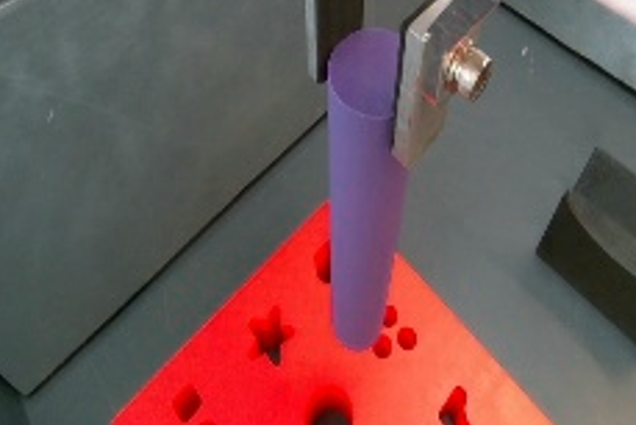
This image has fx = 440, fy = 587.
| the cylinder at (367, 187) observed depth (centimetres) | 17 |
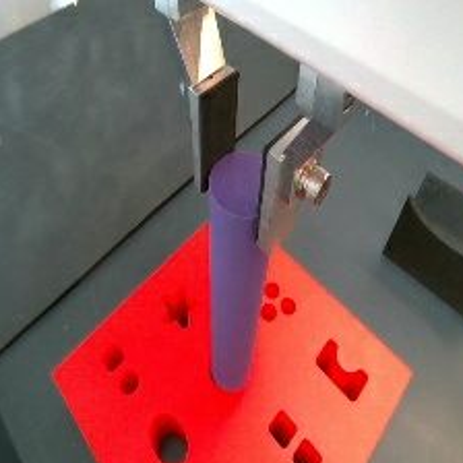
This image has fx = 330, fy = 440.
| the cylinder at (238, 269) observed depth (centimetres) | 17 |
